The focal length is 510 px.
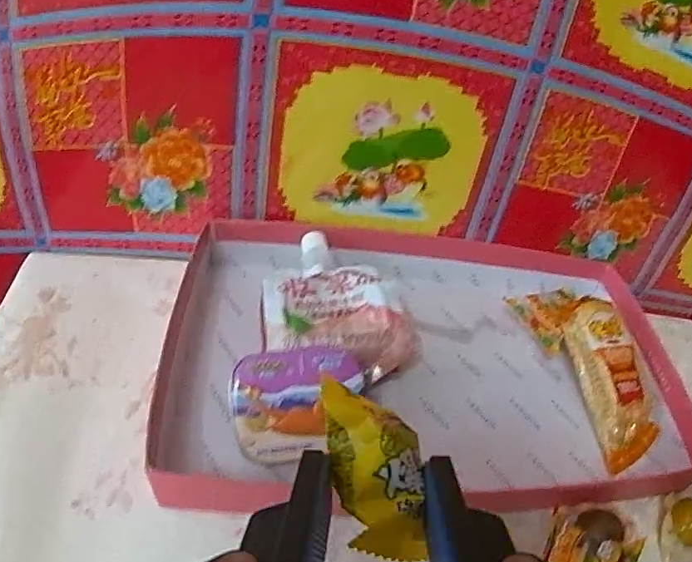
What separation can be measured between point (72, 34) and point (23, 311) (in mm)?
159

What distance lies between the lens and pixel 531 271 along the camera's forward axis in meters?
0.33

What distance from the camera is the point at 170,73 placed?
0.24 m

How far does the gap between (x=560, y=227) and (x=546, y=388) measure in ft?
0.36

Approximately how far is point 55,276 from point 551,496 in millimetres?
306

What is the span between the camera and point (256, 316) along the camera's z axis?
28.1 cm

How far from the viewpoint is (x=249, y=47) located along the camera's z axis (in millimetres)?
239

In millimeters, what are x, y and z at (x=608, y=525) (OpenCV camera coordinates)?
(120, 109, 190)

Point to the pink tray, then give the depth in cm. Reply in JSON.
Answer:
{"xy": [193, 352], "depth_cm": 25.3}

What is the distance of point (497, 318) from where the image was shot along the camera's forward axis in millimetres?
311

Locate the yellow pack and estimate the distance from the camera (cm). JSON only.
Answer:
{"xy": [372, 465], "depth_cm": 10.8}

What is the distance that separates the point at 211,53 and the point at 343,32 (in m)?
0.07

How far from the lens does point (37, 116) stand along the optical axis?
24.5 cm

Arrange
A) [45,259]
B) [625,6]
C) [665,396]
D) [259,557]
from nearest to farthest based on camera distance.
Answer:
[259,557], [625,6], [665,396], [45,259]

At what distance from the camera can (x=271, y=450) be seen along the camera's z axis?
0.664 feet

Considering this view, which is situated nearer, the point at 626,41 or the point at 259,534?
the point at 259,534

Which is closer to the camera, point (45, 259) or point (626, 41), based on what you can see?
point (626, 41)

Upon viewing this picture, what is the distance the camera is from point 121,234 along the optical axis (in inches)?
12.06

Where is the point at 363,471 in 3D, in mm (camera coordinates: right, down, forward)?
(4, 42, 107)
